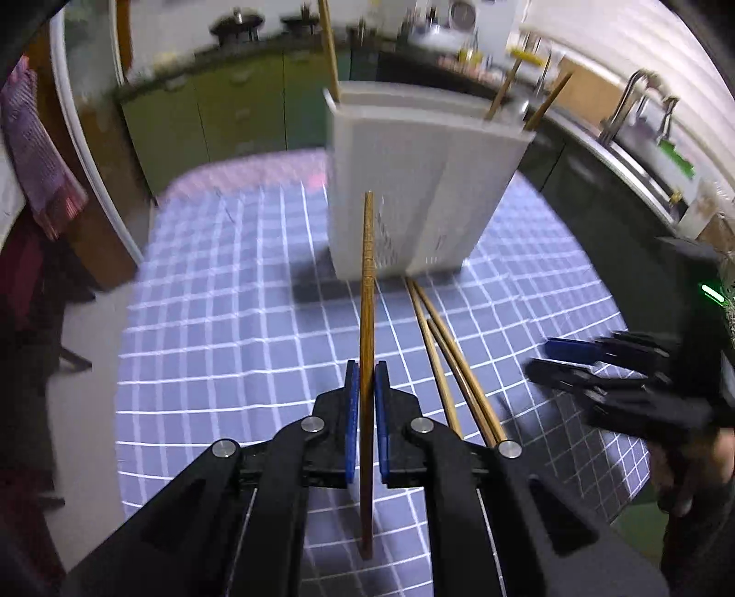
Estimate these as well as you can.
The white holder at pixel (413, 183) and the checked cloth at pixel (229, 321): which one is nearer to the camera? It looks like the white holder is nearer.
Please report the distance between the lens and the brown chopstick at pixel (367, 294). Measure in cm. Close to 13.3 centimetres.
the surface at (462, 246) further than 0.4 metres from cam no
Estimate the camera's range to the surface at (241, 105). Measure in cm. Around 114.6 centimetres.
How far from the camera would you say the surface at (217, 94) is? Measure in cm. 101.4 centimetres or so.
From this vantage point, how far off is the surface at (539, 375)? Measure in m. It's 0.159 metres away.
